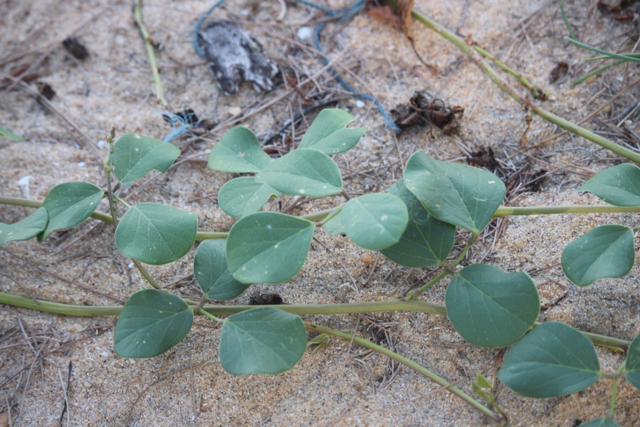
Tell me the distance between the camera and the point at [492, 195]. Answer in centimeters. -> 48.9 cm.
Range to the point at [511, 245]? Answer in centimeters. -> 55.6 cm.
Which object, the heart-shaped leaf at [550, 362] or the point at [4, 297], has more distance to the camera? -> The point at [4, 297].
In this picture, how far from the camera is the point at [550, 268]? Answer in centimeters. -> 54.0 cm.
